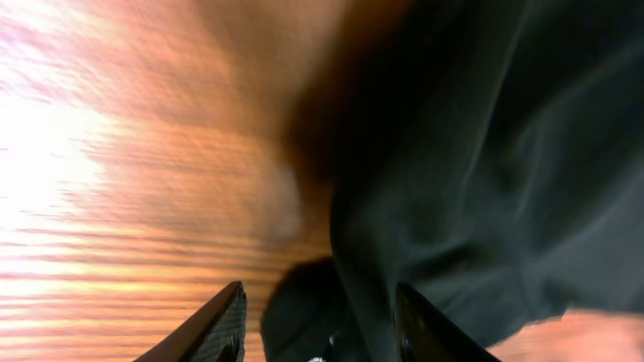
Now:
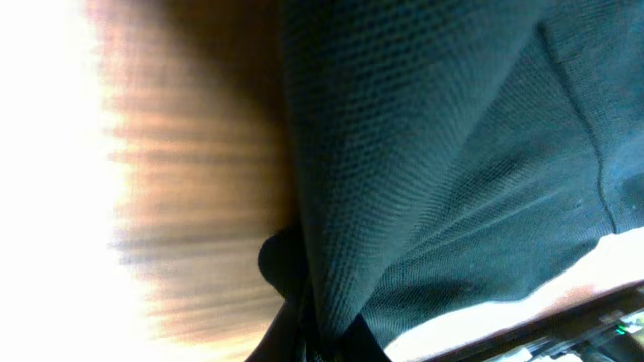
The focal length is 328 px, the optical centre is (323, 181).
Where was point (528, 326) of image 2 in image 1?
out of view
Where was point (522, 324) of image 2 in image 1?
out of view
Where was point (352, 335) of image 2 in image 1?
on the gripper
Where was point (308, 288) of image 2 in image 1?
on the gripper
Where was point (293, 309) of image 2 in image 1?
on the gripper
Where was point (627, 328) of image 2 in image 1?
out of view
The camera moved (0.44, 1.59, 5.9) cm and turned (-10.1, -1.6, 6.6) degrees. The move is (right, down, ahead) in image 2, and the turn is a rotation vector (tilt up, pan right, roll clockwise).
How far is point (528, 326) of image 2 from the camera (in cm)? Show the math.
Match in image 1: out of view, so can't triangulate
Estimated depth ~ 32.8 cm
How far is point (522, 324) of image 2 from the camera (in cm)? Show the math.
Match in image 1: out of view, so can't triangulate
Estimated depth ~ 31.7 cm
